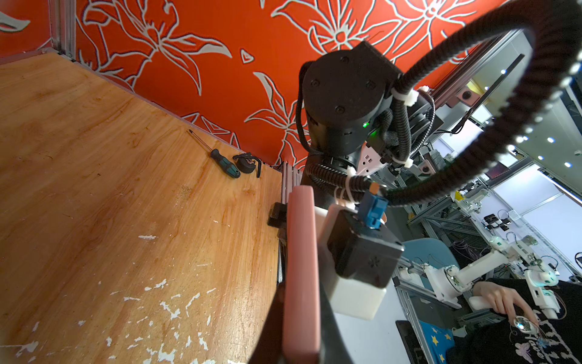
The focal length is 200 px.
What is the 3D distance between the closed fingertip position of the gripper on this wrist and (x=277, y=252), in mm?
487

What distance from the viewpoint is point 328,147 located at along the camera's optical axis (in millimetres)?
177

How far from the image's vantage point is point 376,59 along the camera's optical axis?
0.147 m

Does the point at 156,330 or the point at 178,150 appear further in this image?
the point at 178,150

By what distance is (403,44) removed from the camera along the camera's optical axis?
0.606 metres

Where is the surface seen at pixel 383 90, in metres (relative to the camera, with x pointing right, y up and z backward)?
(0.061, 0.054, -0.140)

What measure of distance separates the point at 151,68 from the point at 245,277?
0.646 m

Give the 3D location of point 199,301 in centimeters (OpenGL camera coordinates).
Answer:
(-18.0, -22.2, -38.2)

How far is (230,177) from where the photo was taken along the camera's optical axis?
2.051ft

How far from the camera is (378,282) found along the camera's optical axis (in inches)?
4.24

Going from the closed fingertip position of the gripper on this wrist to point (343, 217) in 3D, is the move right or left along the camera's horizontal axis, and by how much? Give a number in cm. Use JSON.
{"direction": "right", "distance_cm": 2.9}

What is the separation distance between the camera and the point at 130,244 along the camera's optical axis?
374 mm

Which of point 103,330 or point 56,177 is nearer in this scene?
point 103,330

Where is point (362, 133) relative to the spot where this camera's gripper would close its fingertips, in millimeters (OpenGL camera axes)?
(52, 81, -63)

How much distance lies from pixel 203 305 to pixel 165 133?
44.4 centimetres

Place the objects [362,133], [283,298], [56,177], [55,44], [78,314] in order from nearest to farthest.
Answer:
[283,298]
[362,133]
[78,314]
[56,177]
[55,44]

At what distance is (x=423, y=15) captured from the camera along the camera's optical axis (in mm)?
563

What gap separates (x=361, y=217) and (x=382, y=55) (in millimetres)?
110

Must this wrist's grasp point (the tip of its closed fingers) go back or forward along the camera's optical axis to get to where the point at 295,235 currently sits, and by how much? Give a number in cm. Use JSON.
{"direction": "back", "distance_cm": 2.0}

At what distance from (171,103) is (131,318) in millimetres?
608

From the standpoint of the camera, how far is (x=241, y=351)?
1.224 ft

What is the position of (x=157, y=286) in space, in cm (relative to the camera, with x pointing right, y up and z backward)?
(-24.3, -18.4, -35.9)

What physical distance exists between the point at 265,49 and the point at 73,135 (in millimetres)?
500

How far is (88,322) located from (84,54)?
0.701m

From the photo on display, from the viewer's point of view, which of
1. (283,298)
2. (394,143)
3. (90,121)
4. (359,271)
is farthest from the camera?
(90,121)

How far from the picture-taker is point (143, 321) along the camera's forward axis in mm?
323

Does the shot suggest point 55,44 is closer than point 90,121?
No
